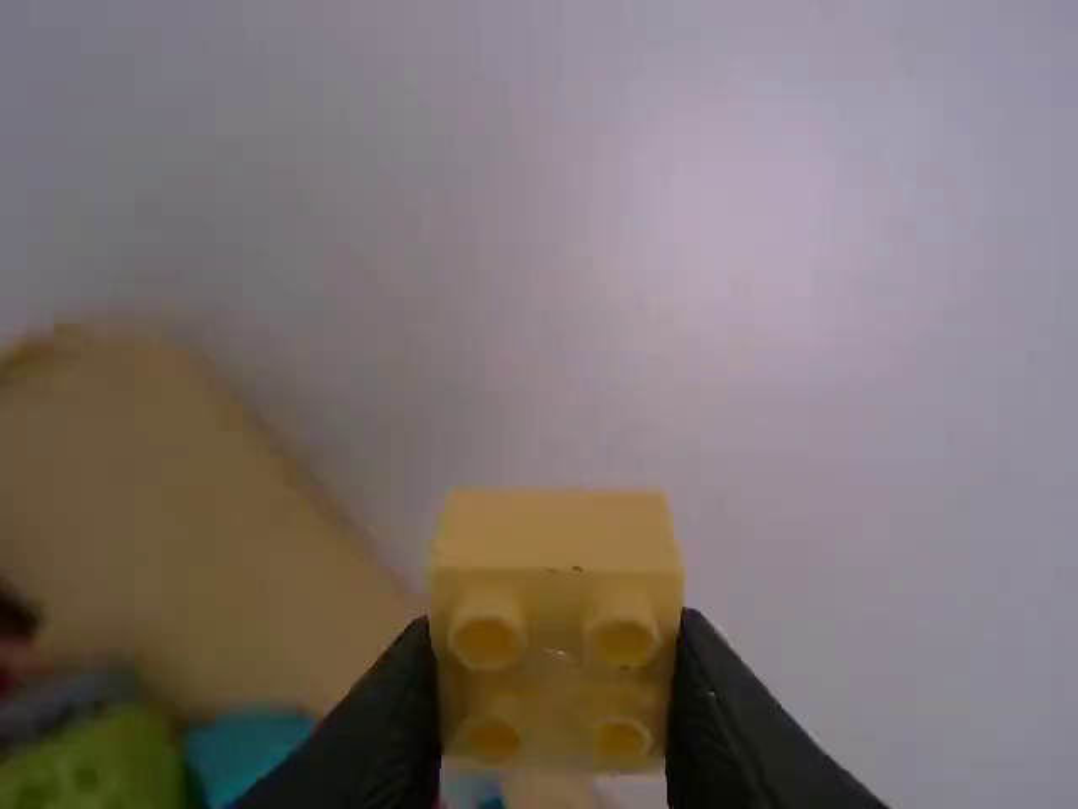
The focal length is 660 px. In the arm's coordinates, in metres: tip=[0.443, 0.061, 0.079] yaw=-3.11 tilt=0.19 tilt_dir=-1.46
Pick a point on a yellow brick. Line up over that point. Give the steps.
Yellow brick: at (556, 546)
Where the gripper would land: (556, 649)
Error right in the image ≈ 0.000 m
Error up in the image ≈ 0.019 m
Image right, in the arm's axes = (cos(yaw), sin(yaw)) = (cos(-3.11), sin(-3.11)) = (-1.000, -0.032)
Image up, in the arm's axes = (-sin(yaw), cos(yaw)) = (0.032, -1.000)
Move = error right * image right + error up * image up = 0.000 * (-1.000, -0.032) + 0.019 * (0.032, -1.000) = (0.001, -0.019) m
Target = tip + move = (0.443, 0.061) + (0.001, -0.019) = (0.444, 0.042) m
Length of the move = sqrt(0.001^2 + (-0.019)^2) = 0.019 m
Lined up to begin with (within 0.02 m)? 0.019 < 0.02, so yes
